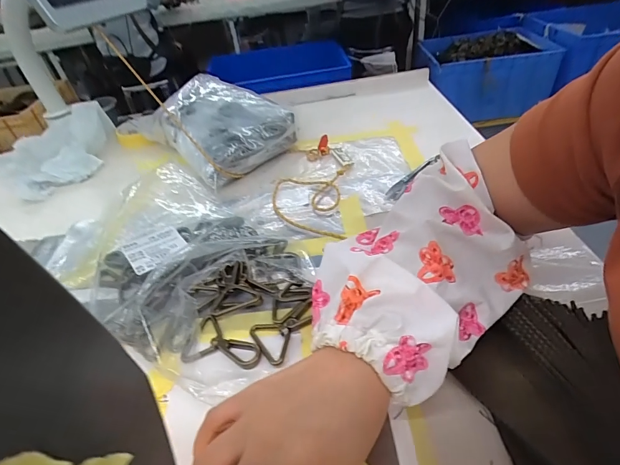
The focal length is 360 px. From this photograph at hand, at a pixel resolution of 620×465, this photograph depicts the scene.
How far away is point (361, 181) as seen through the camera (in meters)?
0.449

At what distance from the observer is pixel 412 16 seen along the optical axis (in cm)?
236.7

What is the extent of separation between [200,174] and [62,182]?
243mm

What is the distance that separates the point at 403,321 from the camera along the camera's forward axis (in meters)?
0.212

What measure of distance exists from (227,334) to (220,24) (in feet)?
8.348

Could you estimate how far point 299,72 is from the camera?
2007 millimetres

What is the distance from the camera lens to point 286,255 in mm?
347

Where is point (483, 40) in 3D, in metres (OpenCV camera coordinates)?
(1.125, -1.242, 2.302)

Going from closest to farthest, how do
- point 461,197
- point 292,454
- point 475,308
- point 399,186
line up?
point 292,454, point 475,308, point 461,197, point 399,186

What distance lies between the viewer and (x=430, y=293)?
0.716 ft

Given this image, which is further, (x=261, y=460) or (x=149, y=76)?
(x=149, y=76)

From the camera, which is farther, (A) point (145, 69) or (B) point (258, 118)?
(A) point (145, 69)

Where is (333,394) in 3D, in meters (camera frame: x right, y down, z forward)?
(0.012, 0.086, 0.192)

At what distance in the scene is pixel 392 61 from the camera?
229.1cm

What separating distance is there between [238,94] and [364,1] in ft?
6.073

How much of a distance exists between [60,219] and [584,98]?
23.89 inches

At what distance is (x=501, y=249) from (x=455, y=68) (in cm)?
210.5

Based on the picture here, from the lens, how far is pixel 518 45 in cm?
218.0

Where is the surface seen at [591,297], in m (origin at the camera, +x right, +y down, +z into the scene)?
(0.229, 0.053, 0.288)

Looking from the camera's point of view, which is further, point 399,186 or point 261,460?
point 399,186

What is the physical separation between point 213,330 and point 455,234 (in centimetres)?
20.6

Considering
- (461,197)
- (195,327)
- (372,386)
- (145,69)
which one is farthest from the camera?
(145,69)

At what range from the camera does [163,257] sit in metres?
0.328
